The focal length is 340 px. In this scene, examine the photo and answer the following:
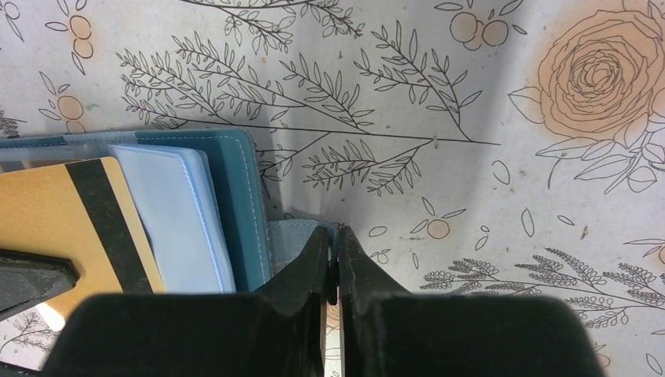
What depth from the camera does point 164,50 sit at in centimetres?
13.7

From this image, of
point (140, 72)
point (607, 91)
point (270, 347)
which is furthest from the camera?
point (140, 72)

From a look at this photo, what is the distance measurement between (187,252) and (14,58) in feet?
0.37

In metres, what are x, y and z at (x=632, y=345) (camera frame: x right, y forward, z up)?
(0.132, 0.146, -0.069)

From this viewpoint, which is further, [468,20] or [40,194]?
[40,194]

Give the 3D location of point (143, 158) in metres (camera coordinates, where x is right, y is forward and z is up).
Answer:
(-0.078, 0.140, 0.012)

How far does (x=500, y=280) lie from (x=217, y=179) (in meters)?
0.13

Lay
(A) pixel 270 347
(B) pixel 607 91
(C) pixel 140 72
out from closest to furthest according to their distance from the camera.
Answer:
(A) pixel 270 347 → (B) pixel 607 91 → (C) pixel 140 72

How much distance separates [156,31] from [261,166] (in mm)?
67

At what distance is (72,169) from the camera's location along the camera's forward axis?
14.5 centimetres

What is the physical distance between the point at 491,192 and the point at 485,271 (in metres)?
0.04

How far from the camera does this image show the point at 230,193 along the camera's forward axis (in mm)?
141

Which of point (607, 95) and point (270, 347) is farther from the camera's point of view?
point (607, 95)

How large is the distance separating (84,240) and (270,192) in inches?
3.57

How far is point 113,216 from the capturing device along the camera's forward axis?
0.16 m

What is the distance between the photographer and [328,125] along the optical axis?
136 millimetres

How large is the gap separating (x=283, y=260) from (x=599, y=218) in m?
0.13

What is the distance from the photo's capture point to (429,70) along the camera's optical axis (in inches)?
4.77

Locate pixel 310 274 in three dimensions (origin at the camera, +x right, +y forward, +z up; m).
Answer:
(-0.006, 0.091, -0.023)

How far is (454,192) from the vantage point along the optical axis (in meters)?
0.14

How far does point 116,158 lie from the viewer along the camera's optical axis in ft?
0.49

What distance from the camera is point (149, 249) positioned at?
0.554 feet

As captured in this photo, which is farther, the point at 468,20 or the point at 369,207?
the point at 369,207
